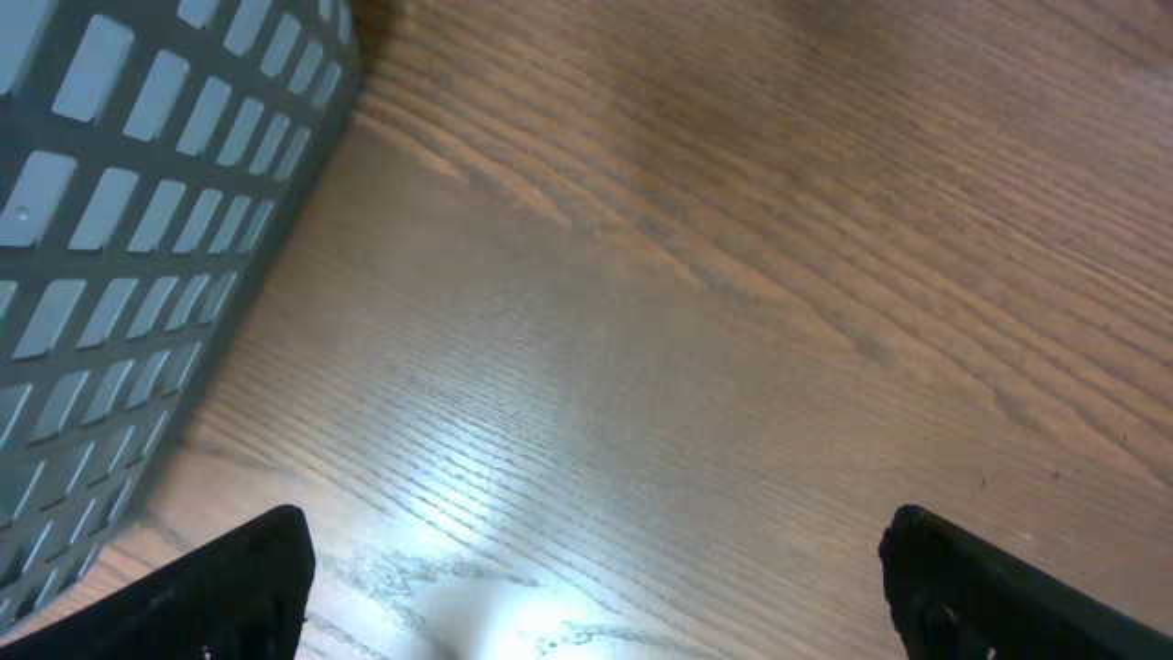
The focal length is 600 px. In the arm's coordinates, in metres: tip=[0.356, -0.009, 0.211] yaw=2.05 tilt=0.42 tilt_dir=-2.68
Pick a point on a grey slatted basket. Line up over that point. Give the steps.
Grey slatted basket: pixel (176, 99)
Where the gripper would land: (584, 381)
Offset right in the image: about -0.123 m
Offset up in the image: about 0.099 m
Image right, in the arm's axes = (cos(yaw), sin(yaw)) = (cos(2.05), sin(2.05)) = (-0.461, 0.887)
Image up, in the arm's axes = (-sin(yaw), cos(yaw)) = (-0.887, -0.461)
Move = offset right * image right + offset up * image up = -0.123 * (-0.461, 0.887) + 0.099 * (-0.887, -0.461) = (-0.031, -0.155) m
New position = tip + move = (0.356, -0.009) + (-0.031, -0.155) = (0.325, -0.164) m
Distance to move = sqrt((-0.031)^2 + (-0.155)^2) = 0.158 m
Lined up before the move (within 0.02 m)? 0.158 >= 0.02, so no
